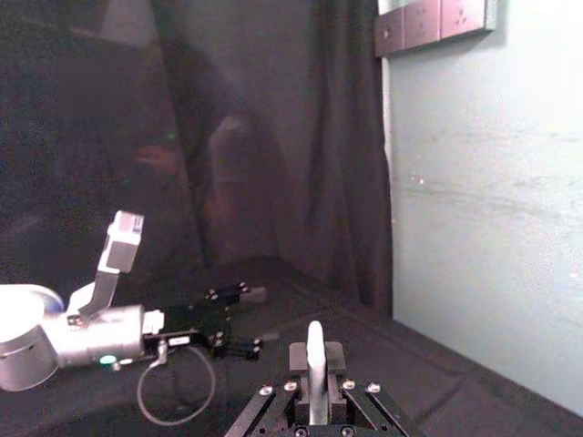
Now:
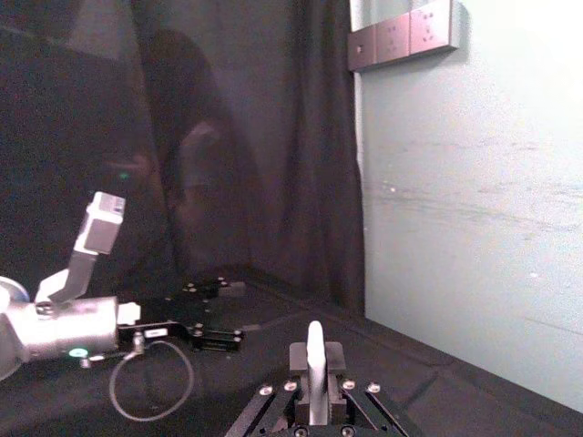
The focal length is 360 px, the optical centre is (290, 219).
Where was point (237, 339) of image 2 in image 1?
[256, 348]
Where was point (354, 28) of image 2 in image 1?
[382, 11]
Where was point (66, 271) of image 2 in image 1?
[93, 286]
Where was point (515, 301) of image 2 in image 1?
[551, 301]
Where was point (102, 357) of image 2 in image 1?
[131, 361]
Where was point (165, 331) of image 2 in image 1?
[187, 339]
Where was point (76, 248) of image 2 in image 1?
[99, 267]
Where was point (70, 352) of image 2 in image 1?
[100, 360]
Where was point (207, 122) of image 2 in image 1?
[232, 117]
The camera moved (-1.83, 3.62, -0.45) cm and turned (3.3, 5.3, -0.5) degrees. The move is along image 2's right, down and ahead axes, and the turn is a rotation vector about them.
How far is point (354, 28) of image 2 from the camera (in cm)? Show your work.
Same point in image 1: (382, 11)
Lens distortion: small
Corrected for the turn = (382, 11) rotated by (-3.3, -5.3, 0.5) degrees = (347, 42)
Shift in y = 42 − 28 = 14 px
Pixels from centre = 42 − 219 = -177 px
Depth = (focal length × move down − pixels from centre × move ahead) ÷ shift = (360 × 3.62 − (-177) × (-0.45)) ÷ 14 = (1303.2 − 79.65) ÷ 14 = 1223.55 ÷ 14 = 87.4 cm
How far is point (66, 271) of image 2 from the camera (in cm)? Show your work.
Same point in image 1: (93, 286)
Lens distortion: small
Corrected for the turn = (93, 286) rotated by (-3.3, -5.3, 0.5) degrees = (44, 310)
Shift in y = 310 − 271 = 39 px
Pixels from centre = 310 − 219 = 91 px
Depth = (focal length × move down − pixels from centre × move ahead) ÷ shift = (360 × 3.62 − 91 × (-0.45)) ÷ 39 = (1303.2 − (-40.95)) ÷ 39 = 1344.15 ÷ 39 = 34.5 cm
